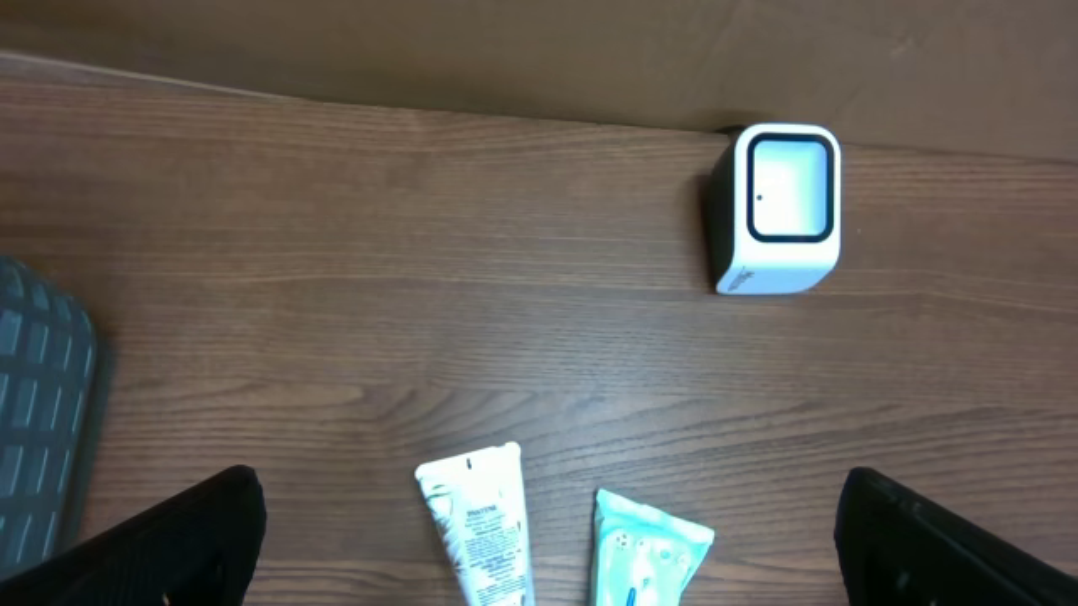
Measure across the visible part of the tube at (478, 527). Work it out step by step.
Actual size: about 6.1 cm
Endpoints: (438, 532), (526, 523)
Size in the image = sqrt((526 - 438)^2 + (532 - 523)^2) = 88 px
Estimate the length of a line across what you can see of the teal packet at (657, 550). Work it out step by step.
Actual size: about 8.2 cm
Endpoints: (595, 547), (706, 553)
Size in the image = sqrt((706 - 595)^2 + (553 - 547)^2) = 111 px
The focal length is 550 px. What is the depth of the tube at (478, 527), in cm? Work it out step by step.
Distance from the camera = focal length * actual size / size in the image = 550 * 6.1 / 88 = 38.1 cm
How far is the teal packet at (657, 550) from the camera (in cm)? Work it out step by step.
Distance from the camera = focal length * actual size / size in the image = 550 * 8.2 / 111 = 40.6 cm
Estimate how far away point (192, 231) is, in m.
0.44
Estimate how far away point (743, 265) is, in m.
0.42
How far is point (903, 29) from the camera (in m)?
0.41
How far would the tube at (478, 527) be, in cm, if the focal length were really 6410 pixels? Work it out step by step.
Distance from the camera = focal length * actual size / size in the image = 6410 * 6.1 / 88 = 444.3 cm
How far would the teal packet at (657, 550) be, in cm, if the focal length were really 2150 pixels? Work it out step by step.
Distance from the camera = focal length * actual size / size in the image = 2150 * 8.2 / 111 = 158.8 cm
